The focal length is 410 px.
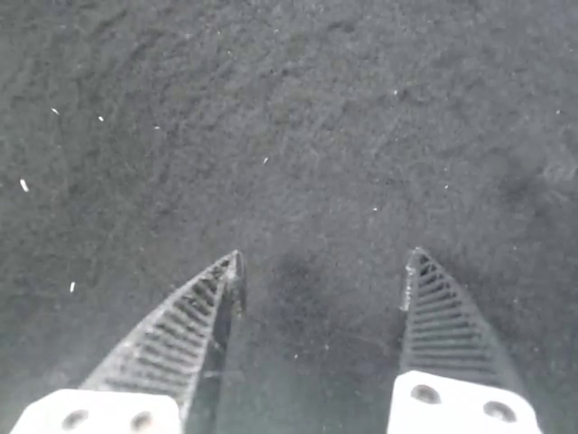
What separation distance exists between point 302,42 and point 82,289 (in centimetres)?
11.6

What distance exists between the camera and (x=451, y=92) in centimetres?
14.6

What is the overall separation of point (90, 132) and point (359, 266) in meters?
0.106

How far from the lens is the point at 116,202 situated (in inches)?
5.67

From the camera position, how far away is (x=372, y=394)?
0.138 m

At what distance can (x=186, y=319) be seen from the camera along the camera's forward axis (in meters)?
0.097

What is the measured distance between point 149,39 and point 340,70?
2.73 inches

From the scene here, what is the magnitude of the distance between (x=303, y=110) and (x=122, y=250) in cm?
8.0

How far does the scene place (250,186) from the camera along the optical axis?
0.473ft

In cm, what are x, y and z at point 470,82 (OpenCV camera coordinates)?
(6.6, -4.5, 14.6)

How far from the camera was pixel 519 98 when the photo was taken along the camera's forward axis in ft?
0.478

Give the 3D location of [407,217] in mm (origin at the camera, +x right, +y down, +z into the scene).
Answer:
(43, 2, 143)

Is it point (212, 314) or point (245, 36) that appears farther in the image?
point (245, 36)

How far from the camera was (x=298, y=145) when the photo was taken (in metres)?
0.145

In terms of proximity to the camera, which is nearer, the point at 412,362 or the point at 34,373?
the point at 412,362

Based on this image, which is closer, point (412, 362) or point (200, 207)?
point (412, 362)

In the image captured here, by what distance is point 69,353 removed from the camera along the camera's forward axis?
140 mm

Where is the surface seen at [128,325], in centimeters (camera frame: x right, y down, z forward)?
(-5.3, 3.9, 14.1)

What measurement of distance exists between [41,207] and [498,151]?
0.528 ft

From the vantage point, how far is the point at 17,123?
14.6cm
